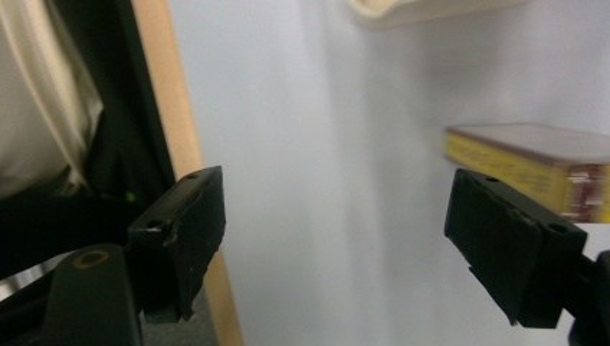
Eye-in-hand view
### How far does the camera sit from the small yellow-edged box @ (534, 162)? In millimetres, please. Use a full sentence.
The distance from the camera to the small yellow-edged box @ (534, 162) comes out to 128 millimetres.

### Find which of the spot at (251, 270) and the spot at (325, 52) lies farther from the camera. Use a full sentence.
Of the pair the spot at (251, 270) and the spot at (325, 52), the one farther out is the spot at (251, 270).

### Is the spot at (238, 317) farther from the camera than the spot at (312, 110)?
yes

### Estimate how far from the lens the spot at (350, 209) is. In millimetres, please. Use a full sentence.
Seen from the camera, the spot at (350, 209) lies at a depth of 244 millimetres.

